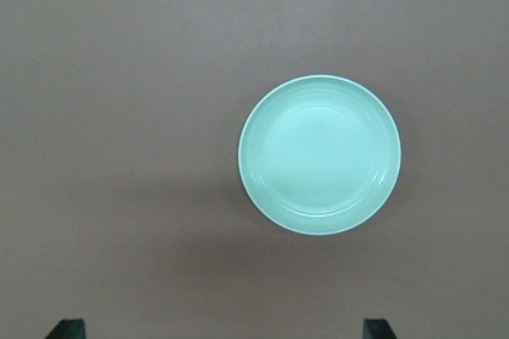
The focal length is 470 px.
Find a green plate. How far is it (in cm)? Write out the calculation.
Location: (319, 149)
Edge pixels: (238, 154), (400, 154)
Apparent span = 400 - 238 = 162 px
True span ≈ 19.7 cm
Distance = focal length · true span / apparent span = 470 · 19.7 / 162 = 57.2 cm
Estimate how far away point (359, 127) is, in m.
0.583
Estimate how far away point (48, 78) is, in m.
0.589
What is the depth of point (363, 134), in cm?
58.4
